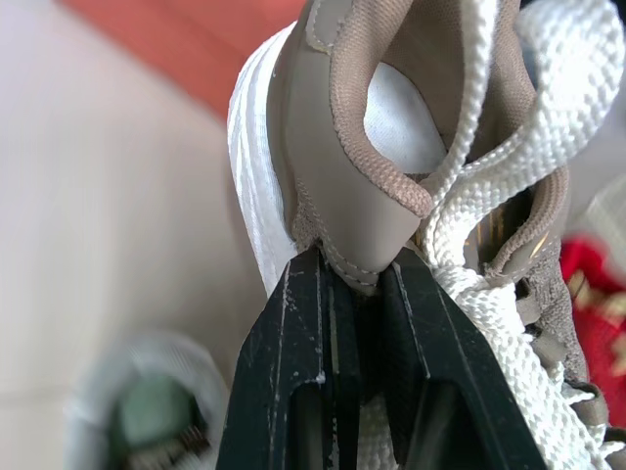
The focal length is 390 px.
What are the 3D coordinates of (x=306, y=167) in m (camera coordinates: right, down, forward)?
(-0.002, -0.013, 0.079)

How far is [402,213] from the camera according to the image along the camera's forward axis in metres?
0.070

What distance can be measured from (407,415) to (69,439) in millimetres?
148

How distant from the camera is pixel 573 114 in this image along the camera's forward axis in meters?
0.063

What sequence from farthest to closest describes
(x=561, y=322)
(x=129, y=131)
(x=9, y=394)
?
(x=129, y=131)
(x=9, y=394)
(x=561, y=322)

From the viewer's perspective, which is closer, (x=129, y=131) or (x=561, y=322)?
(x=561, y=322)

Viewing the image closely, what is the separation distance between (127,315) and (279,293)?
0.467 feet

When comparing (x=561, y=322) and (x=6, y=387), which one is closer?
(x=561, y=322)

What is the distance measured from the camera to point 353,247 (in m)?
0.073

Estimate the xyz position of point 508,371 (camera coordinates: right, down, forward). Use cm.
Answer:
(3.8, 2.7, 7.6)

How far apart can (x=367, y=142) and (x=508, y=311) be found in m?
0.047

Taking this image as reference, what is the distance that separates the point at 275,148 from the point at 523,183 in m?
0.058

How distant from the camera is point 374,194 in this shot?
0.069m

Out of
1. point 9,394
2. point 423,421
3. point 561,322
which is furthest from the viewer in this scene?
point 9,394

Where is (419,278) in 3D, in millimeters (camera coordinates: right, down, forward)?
(19, 8, 72)

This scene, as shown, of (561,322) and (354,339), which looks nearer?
(354,339)

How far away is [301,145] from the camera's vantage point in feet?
0.261

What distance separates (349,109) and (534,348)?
0.228 feet

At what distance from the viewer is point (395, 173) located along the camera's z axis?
69 millimetres

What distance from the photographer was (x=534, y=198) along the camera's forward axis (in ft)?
0.297

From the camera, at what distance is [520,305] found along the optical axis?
9.1 cm

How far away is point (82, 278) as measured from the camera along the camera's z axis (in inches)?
7.33

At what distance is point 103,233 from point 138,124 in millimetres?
85
